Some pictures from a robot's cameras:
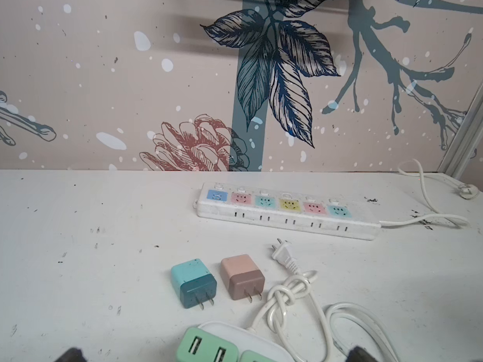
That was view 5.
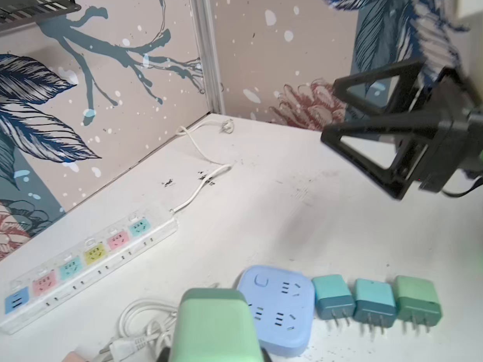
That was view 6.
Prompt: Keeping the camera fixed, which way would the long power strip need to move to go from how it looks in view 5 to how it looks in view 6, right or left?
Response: Left.

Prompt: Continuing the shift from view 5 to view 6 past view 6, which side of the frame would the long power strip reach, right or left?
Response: Left.

